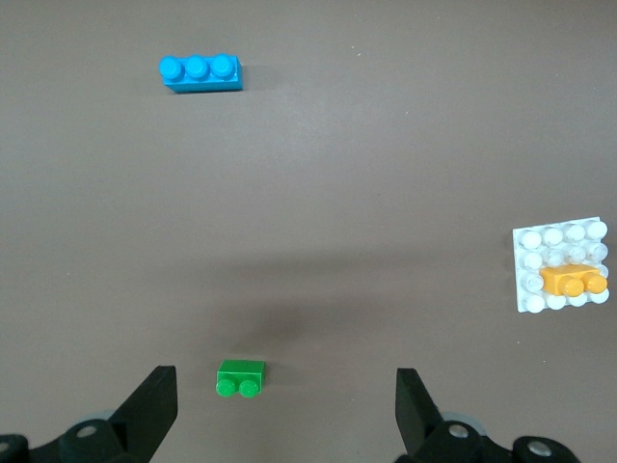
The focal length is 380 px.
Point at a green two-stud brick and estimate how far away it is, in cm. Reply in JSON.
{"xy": [241, 376], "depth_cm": 52.1}
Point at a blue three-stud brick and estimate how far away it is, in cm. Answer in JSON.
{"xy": [198, 72], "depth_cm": 45.1}
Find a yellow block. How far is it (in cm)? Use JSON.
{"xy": [566, 280], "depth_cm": 50.0}
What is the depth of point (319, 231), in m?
0.532
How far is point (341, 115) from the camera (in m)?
0.511
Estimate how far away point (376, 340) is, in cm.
55.8
